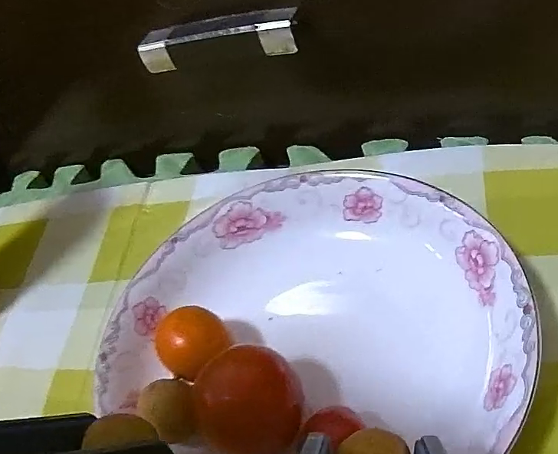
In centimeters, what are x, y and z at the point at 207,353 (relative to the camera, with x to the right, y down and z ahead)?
(-3.0, 5.1, 23.1)

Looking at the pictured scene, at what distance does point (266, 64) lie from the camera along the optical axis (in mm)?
320

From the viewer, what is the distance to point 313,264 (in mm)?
275

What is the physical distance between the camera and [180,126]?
0.37 m

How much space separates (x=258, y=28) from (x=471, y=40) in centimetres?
10.9

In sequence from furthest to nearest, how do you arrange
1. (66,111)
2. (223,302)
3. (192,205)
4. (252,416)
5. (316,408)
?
(66,111)
(192,205)
(223,302)
(316,408)
(252,416)

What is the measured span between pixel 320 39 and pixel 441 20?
0.215ft

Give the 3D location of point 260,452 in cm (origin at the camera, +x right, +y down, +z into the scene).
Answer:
(-0.8, 8.2, 19.8)

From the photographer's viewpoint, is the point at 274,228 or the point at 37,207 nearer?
the point at 274,228

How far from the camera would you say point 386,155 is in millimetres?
320

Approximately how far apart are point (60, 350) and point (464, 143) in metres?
0.25

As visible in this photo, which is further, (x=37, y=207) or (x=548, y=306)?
(x=37, y=207)

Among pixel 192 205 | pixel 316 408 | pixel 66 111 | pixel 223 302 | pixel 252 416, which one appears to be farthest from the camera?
pixel 66 111

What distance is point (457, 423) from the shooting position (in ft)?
0.65

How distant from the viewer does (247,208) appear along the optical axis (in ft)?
0.93

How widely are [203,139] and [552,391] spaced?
0.26 m

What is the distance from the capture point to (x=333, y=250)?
0.905 ft

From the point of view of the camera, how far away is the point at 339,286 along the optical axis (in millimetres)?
265

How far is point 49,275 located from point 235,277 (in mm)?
138

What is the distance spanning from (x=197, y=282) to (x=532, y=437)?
16.9 cm

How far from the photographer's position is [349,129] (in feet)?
1.11

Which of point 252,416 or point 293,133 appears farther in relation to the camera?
point 293,133

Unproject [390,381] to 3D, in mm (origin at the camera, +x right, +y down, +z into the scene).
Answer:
(45, 63, 224)
